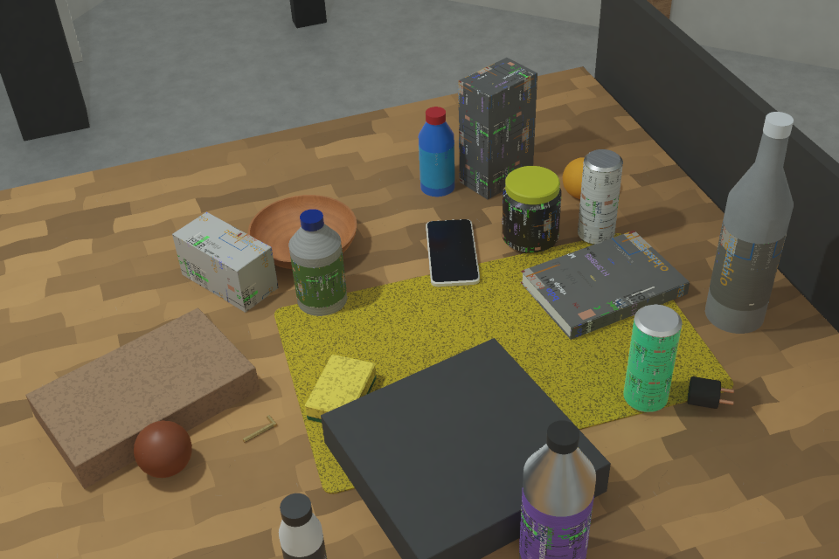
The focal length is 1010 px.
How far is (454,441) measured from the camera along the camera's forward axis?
112.8cm

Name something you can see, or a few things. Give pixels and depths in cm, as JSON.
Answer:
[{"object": "ball", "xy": [162, 449], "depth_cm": 113.0}, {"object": "box", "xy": [142, 393], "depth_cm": 121.5}]

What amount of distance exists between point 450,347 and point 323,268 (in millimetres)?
193

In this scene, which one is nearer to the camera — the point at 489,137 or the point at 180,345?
the point at 180,345

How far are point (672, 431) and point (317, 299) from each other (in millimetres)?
483

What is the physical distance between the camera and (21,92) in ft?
10.57

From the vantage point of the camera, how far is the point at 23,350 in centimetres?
133.7

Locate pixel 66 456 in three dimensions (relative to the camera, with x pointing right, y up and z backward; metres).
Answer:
(-0.401, -0.201, -1.155)

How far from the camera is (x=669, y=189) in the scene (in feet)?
5.09

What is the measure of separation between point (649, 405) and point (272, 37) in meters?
2.93

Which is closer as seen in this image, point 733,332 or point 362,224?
point 733,332

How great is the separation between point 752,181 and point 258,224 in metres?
0.69

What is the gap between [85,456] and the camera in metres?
1.15

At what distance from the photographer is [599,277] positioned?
4.495ft

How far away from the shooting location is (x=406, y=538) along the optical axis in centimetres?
103.5

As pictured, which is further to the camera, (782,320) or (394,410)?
(782,320)

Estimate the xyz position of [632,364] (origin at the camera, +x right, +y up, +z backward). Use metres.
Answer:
(0.247, -0.099, -1.180)

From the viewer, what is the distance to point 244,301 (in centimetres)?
136.5
